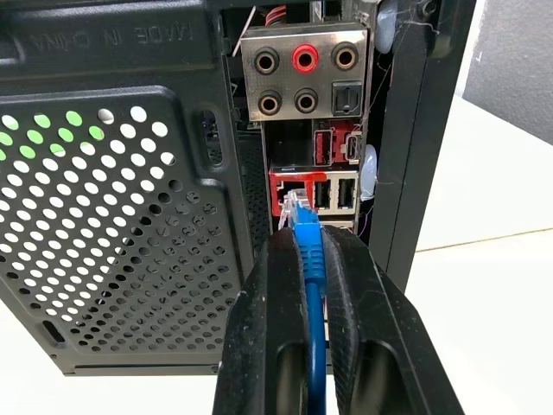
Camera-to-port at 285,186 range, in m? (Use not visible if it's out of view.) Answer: Roughly 0.135 metres.
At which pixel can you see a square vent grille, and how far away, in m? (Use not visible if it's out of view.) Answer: 122,226, 0.140 metres
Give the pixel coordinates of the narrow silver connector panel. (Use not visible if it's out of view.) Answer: 302,78
